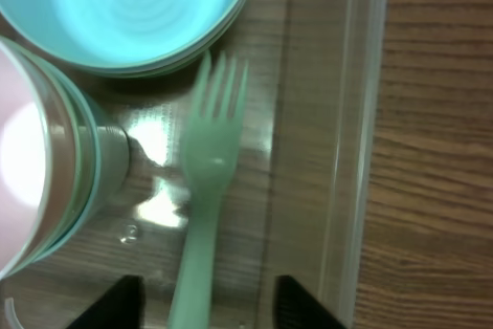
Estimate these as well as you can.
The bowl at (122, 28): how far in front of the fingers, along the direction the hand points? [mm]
Roughly 123 mm.
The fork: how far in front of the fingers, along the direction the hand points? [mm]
Roughly 119 mm.
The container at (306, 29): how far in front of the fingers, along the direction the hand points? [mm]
Roughly 144 mm.
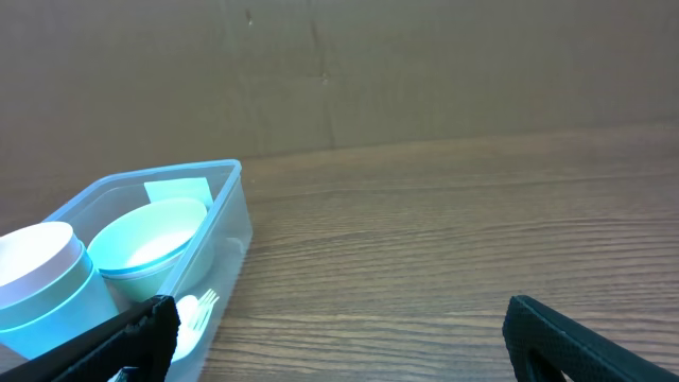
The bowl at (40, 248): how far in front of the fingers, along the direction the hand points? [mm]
Roughly 138 mm.
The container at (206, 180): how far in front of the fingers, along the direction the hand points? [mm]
Roughly 304 mm.
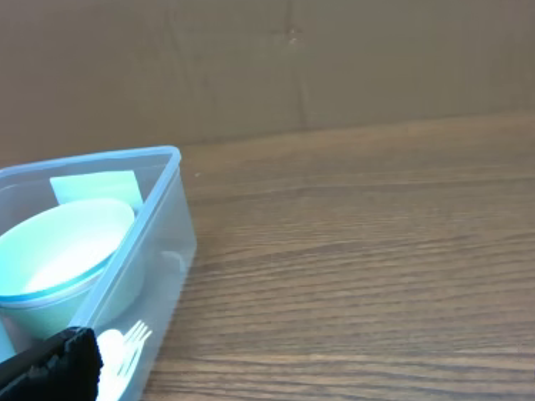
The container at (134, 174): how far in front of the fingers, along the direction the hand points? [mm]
Roughly 303 mm.
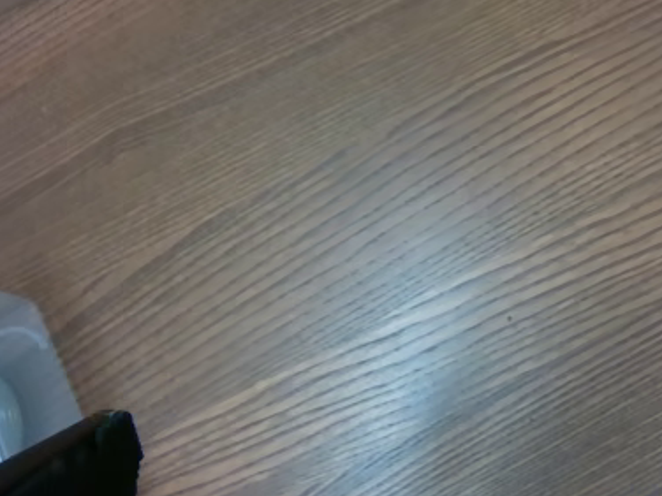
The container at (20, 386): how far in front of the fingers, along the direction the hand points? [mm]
Roughly 191 mm.
